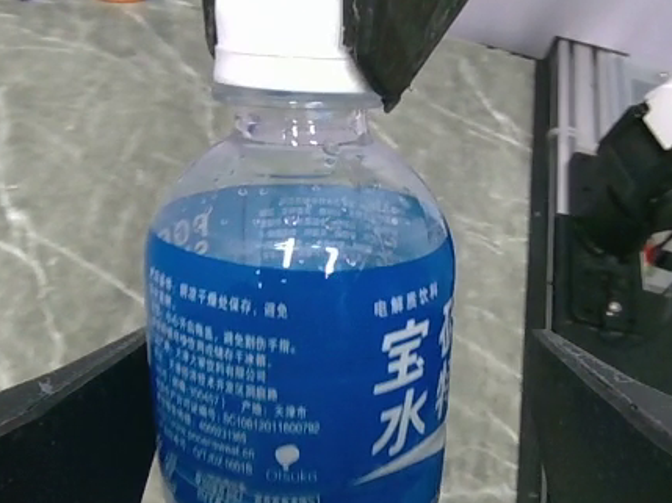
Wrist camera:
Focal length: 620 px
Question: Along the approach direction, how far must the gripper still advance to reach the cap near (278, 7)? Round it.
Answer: Looks like 1 centimetre.

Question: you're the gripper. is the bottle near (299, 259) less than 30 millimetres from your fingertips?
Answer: no

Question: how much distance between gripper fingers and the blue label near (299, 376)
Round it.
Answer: About 5 centimetres from the blue label near (299, 376).

